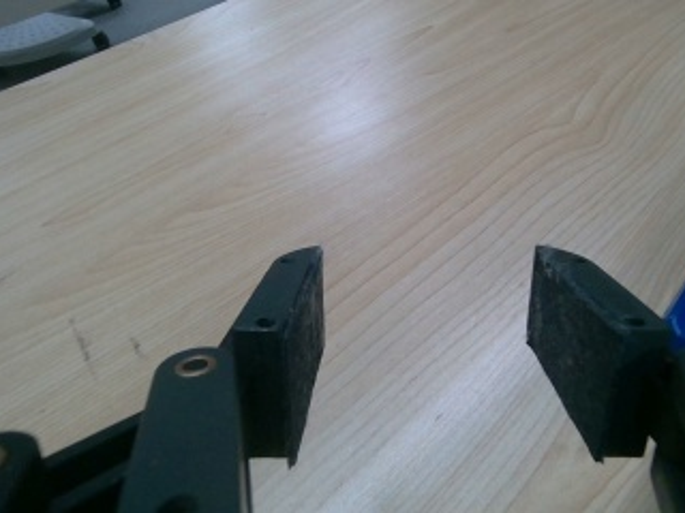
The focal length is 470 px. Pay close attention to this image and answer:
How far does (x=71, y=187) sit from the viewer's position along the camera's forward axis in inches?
12.20

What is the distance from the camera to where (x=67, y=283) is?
26.0 centimetres

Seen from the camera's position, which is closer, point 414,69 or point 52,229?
point 52,229

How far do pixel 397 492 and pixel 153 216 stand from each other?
20.6 cm

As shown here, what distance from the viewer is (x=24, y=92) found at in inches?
15.20

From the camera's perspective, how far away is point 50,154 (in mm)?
333

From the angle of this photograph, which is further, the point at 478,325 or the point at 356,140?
the point at 356,140

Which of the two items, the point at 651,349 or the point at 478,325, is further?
the point at 478,325

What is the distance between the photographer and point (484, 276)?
23.0 cm

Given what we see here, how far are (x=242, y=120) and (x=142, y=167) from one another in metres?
0.07

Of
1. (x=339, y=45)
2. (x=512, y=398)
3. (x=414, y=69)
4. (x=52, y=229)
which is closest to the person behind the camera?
(x=512, y=398)

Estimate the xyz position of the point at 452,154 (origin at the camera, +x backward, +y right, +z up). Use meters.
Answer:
(-0.288, 0.070, 0.064)

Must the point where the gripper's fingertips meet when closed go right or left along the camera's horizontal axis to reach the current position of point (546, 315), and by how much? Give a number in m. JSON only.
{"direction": "right", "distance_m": 0.024}

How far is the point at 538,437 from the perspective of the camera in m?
0.18

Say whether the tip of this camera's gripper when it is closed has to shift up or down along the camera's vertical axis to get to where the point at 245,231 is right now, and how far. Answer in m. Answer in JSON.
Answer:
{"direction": "up", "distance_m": 0.021}

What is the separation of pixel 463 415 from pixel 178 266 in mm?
166

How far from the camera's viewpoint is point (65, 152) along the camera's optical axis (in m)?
0.33

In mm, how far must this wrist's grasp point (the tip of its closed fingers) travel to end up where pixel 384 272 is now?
127

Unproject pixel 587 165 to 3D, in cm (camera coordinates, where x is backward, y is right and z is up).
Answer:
(-26.9, 14.8, 5.5)

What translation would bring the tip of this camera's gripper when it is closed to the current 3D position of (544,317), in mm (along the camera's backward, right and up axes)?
(18, 24, -5)

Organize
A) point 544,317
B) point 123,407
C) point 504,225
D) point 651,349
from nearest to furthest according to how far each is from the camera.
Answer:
1. point 651,349
2. point 544,317
3. point 123,407
4. point 504,225

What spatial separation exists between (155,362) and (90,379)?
29 millimetres

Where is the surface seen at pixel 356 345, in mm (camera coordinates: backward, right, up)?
(-216, 7, -41)

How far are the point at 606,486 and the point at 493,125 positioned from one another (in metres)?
0.22

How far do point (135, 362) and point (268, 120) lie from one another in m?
0.18

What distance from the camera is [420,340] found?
8.39 inches

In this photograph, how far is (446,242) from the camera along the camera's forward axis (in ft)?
0.81
